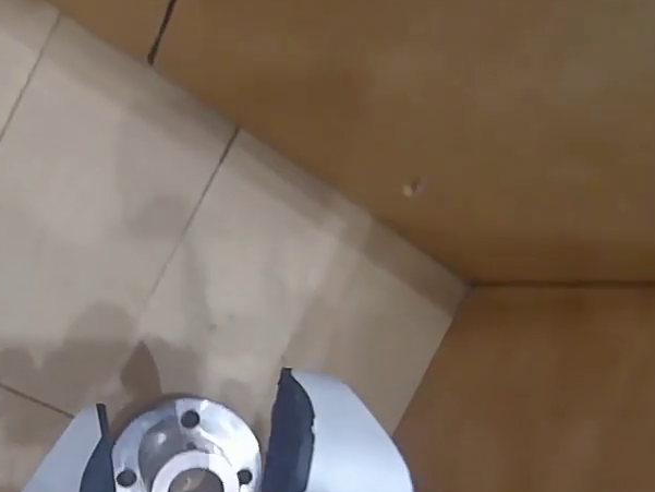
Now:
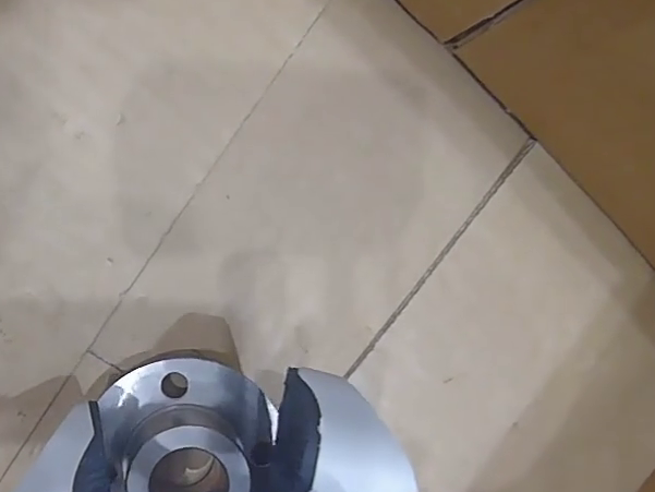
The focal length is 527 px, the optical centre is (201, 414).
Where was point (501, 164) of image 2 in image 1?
[220, 150]
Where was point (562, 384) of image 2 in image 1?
[319, 318]
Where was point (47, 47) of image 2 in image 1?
out of view
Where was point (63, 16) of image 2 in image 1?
out of view
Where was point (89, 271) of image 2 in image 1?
out of view
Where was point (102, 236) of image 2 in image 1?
out of view
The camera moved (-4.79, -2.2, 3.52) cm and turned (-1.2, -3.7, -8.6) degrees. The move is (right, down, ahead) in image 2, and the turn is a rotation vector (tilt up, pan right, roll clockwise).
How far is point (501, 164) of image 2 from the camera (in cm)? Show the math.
In image 1: (220, 150)
Lens distortion: too large to triangulate
Estimated depth ~ 12.9 cm
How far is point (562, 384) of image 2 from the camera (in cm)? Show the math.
In image 1: (319, 318)
Lens distortion: too large to triangulate
Estimated depth ~ 15.1 cm
